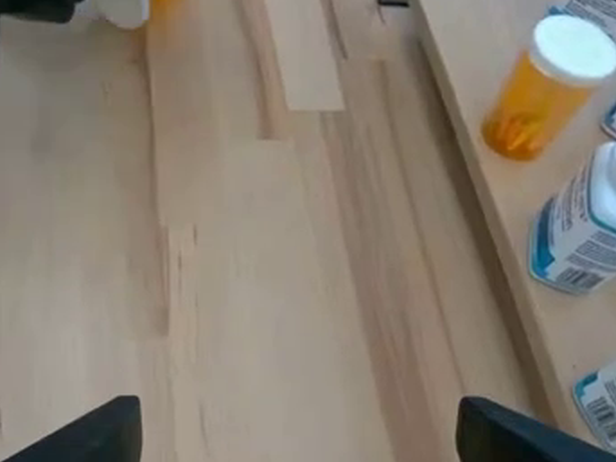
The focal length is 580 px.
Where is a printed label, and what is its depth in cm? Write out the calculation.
Pixel: (582, 252)
Edge pixels: (552, 197), (609, 278)
Apparent span = √((609 - 552)² + (278 - 197)²) = 99 px
Physical span ≈ 5.0 cm
Distance from the camera = focal length · physical span / apparent span = 580 · 5.0 / 99 = 29.3 cm
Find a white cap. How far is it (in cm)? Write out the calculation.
Pixel: (573, 53)
Edge pixels: (533, 31), (613, 71)
Apparent span = √((613 - 533)² + (71 - 31)²) = 89 px
Physical span ≈ 4.5 cm
Distance from the camera = focal length · physical span / apparent span = 580 · 4.5 / 89 = 29.3 cm
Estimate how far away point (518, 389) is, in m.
0.33
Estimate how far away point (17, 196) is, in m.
0.35
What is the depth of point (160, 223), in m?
0.35
